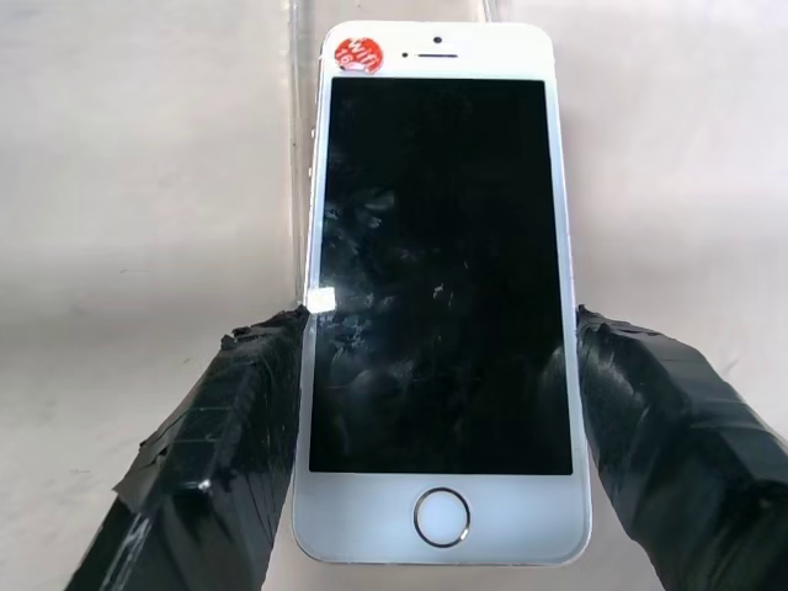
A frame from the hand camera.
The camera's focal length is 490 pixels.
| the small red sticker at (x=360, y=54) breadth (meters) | 0.011 |
